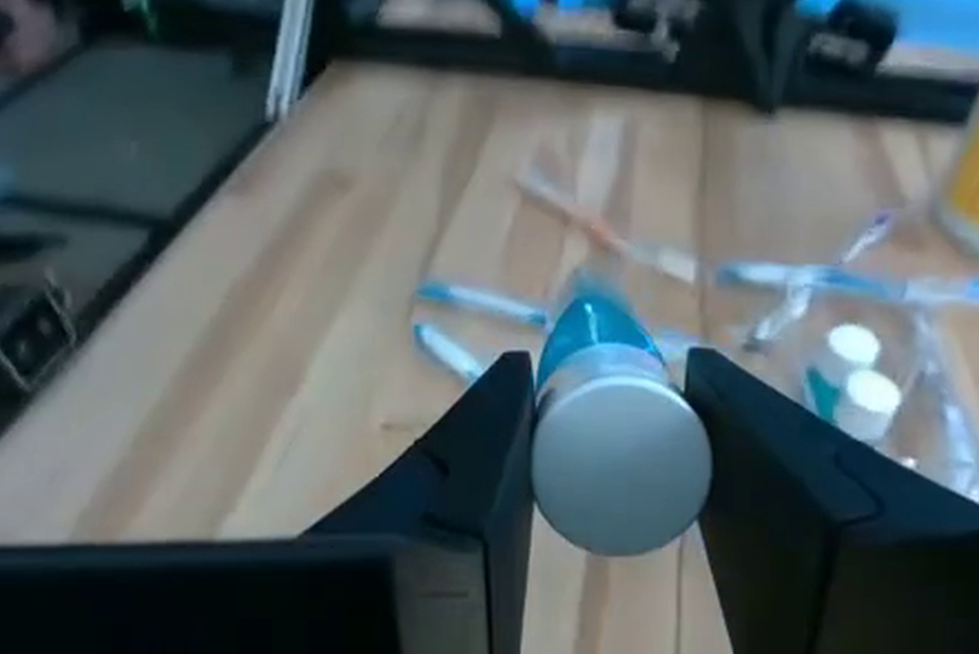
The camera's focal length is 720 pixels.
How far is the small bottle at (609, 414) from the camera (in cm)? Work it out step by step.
Physical size ≈ 2.0 cm
Endpoints: (537, 414), (696, 414)
Apparent size = 696 - 537 = 159 px
Distance from the camera = focal length * physical size / apparent size = 720 * 2.0 / 159 = 9.1 cm
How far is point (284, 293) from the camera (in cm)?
47.7
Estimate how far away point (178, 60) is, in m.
0.75
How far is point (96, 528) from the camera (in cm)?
35.1
